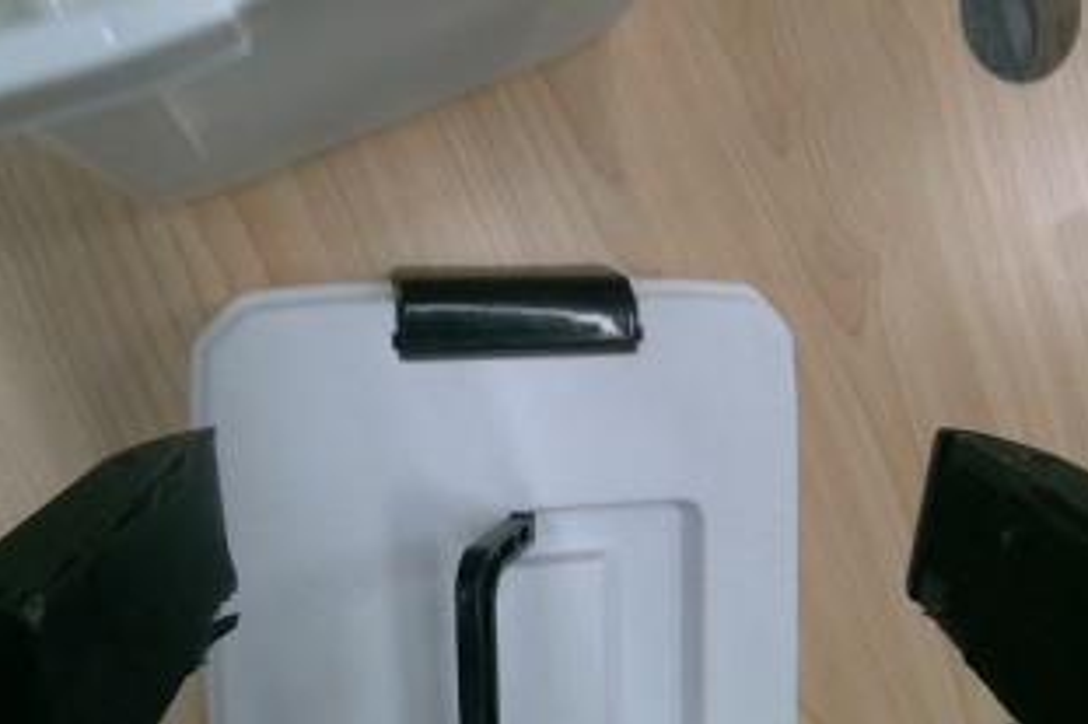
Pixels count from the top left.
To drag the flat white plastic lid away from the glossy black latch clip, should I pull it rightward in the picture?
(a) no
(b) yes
(a) no
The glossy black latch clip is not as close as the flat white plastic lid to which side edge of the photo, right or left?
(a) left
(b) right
(a) left
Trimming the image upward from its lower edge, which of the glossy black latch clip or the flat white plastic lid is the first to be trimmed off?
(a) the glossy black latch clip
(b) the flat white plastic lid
(b) the flat white plastic lid
